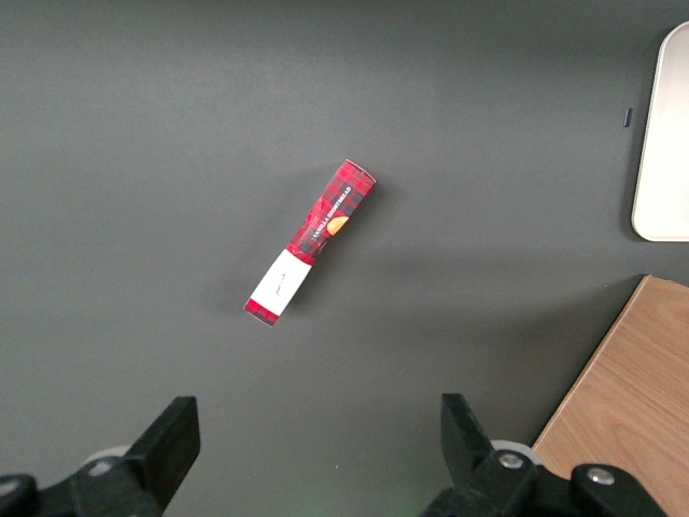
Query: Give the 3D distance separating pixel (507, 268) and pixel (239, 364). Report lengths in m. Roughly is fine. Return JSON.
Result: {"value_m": 0.40}
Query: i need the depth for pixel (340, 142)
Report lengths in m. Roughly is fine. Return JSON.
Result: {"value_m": 0.52}
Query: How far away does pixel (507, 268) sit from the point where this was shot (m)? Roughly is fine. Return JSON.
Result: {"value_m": 0.57}
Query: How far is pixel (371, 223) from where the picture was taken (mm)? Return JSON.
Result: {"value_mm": 549}
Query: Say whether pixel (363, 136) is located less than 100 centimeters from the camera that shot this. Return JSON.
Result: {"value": true}
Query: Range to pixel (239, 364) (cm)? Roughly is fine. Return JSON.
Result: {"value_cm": 60}
